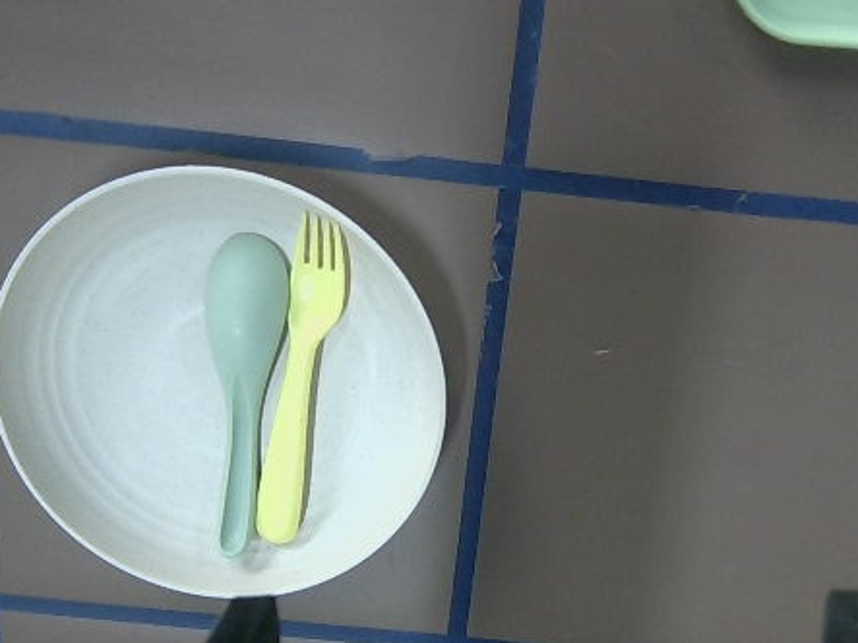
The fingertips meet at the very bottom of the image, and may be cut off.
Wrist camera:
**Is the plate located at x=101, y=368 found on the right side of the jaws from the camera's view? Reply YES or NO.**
NO

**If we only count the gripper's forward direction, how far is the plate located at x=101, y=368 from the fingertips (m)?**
0.255 metres

